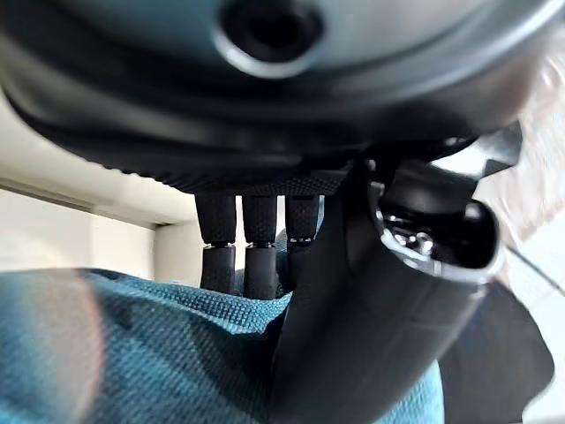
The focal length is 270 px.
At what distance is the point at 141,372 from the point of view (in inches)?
3.06

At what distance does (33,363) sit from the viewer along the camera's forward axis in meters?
0.068

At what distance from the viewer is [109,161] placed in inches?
2.51

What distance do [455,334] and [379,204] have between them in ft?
0.120

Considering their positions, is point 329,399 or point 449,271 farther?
point 329,399

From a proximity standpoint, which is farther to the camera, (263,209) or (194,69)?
(263,209)

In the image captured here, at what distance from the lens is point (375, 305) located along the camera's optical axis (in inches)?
2.41

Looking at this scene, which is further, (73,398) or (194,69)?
(73,398)

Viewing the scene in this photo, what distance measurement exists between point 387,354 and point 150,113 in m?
0.076

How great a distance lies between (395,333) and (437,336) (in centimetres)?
1.0

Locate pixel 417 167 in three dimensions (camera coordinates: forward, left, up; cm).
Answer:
(6.3, -2.9, 1.3)

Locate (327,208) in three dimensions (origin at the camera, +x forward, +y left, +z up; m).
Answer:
(0.074, -0.009, 0.004)

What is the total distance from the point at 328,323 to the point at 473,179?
2.02 inches

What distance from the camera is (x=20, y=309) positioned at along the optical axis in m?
0.073

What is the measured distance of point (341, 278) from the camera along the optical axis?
0.066 m

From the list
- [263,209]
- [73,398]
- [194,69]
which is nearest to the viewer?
[194,69]

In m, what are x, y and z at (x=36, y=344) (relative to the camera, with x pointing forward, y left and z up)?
(0.071, 0.070, -0.033)

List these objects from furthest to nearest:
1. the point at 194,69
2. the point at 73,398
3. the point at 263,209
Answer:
the point at 263,209 > the point at 73,398 > the point at 194,69

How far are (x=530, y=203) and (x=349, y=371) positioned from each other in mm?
773

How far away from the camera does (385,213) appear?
69 millimetres

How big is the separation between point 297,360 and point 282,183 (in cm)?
5.1

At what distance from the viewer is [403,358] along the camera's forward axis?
6.5 cm

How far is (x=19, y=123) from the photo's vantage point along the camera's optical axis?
27.9 cm
